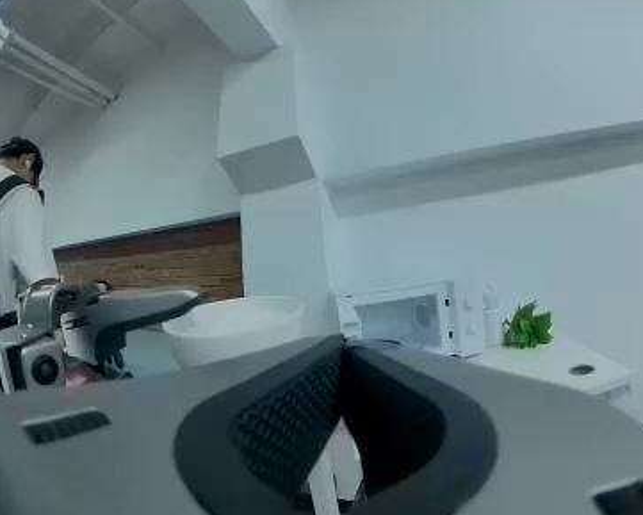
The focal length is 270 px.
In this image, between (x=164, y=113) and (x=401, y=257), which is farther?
(x=164, y=113)

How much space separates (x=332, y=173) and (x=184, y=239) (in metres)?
1.082

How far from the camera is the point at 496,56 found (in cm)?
81.1

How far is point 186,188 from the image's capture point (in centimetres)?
143.6

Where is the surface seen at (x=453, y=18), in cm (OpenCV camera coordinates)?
(62.4, -111.2, 86.8)

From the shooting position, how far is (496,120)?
83.3 centimetres

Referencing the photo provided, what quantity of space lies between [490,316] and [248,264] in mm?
967

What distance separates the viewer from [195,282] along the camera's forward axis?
1576mm

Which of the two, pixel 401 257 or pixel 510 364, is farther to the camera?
pixel 401 257

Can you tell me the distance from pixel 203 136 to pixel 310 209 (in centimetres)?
89.2

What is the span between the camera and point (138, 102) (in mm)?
1740

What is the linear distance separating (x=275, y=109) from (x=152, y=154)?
3.739 feet

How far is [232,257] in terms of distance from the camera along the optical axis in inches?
58.32

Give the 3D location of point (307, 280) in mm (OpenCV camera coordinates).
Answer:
(-56, 92, 1070)

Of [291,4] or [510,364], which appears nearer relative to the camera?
[510,364]

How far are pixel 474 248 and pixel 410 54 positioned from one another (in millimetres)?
918

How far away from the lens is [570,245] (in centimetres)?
86.0

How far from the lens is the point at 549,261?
0.897 metres

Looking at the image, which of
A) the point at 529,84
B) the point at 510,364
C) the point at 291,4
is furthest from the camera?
the point at 291,4

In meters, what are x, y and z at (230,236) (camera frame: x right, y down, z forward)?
(-0.512, -0.110, 1.487)

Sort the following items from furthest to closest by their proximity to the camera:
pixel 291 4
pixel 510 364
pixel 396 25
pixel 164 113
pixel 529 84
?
1. pixel 164 113
2. pixel 291 4
3. pixel 396 25
4. pixel 529 84
5. pixel 510 364

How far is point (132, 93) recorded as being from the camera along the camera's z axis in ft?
5.891

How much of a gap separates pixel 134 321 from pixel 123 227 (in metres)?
1.960
